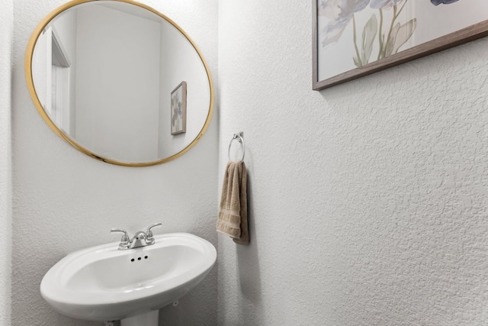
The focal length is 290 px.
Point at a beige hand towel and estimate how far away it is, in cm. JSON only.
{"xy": [234, 204], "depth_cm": 105.9}
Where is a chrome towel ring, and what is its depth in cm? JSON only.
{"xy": [240, 141], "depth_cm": 113.1}
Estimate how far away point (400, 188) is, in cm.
64.8
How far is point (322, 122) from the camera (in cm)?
80.3
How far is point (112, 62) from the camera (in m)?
1.161
